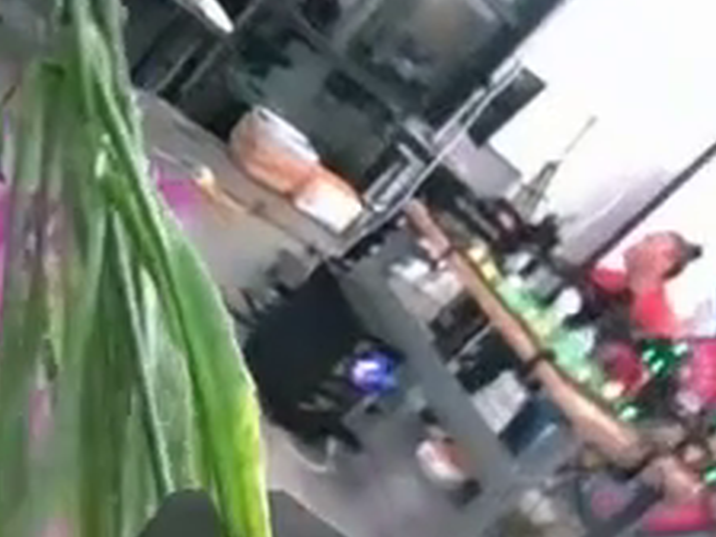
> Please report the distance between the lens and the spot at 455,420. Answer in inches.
That's 132.3 inches.
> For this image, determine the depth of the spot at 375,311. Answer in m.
It's 3.668 metres away.
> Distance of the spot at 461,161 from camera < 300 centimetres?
Nope
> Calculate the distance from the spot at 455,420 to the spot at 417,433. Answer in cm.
Around 31.1 centimetres, point to point.
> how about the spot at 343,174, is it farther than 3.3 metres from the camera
Yep
